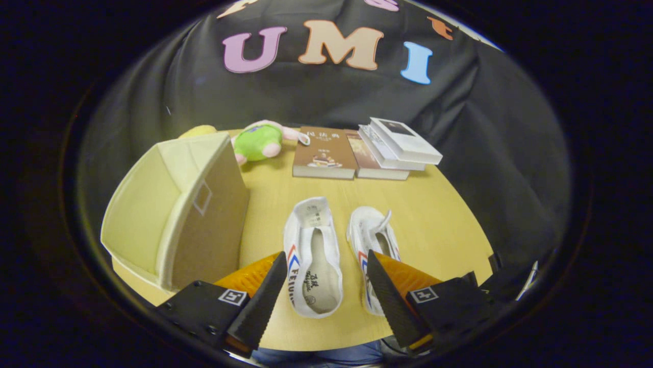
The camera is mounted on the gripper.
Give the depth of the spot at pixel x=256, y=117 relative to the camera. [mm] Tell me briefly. The spot at pixel x=256, y=117 has a depth from the camera of 692 mm.
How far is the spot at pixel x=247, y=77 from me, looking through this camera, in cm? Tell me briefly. The camera is separated from the spot at pixel x=247, y=77 by 51.8 cm.
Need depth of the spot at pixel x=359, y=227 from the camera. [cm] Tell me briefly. The distance from the camera to the spot at pixel x=359, y=227 is 27.7 cm.
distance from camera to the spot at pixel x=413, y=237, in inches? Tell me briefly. From where the picture was taken, the spot at pixel x=413, y=237 is about 12.7 in away.
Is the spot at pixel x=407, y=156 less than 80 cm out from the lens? yes
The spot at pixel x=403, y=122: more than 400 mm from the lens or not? yes
